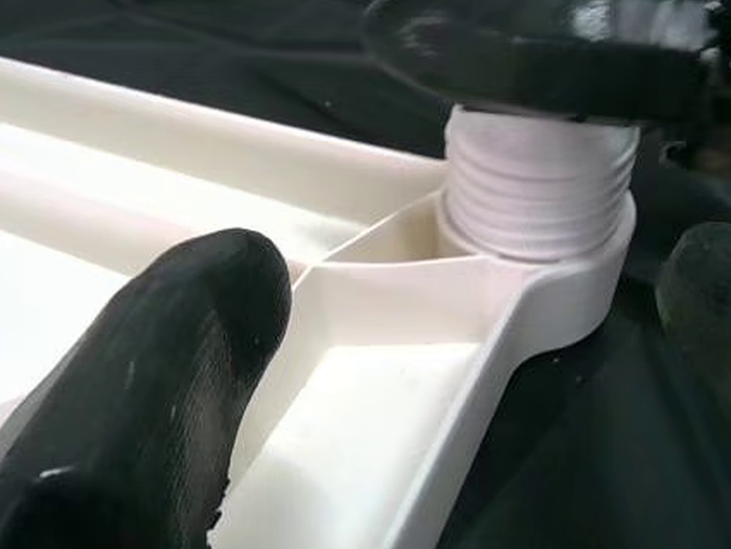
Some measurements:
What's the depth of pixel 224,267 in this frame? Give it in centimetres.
8.5 centimetres
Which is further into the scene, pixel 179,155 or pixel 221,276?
Pixel 179,155
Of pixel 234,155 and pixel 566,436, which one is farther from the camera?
Pixel 234,155
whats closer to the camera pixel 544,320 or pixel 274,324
Pixel 274,324
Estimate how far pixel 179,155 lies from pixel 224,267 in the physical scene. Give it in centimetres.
16.9 centimetres
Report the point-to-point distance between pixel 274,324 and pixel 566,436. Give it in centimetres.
10.1 centimetres
